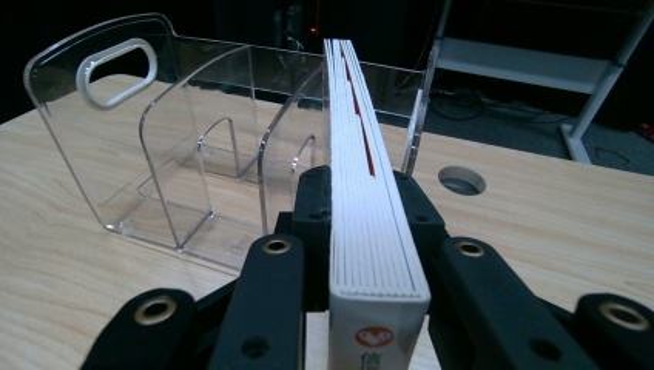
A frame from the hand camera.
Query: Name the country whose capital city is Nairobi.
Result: Kenya
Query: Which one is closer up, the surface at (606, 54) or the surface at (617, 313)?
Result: The surface at (617, 313).
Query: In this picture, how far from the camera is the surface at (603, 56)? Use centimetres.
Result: 143.9cm.
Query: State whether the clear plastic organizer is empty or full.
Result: The clear plastic organizer is empty.
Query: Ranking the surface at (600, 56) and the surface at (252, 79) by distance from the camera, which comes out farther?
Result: The surface at (600, 56).
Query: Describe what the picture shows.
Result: A black robotic gripper holds a thin white object with a layered edge above a light wooden table, with a clear divided plastic organizer behind it.
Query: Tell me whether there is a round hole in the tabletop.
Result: Yes, there is.
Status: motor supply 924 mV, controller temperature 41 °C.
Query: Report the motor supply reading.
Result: 924 mV
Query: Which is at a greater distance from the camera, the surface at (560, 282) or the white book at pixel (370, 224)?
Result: The surface at (560, 282).
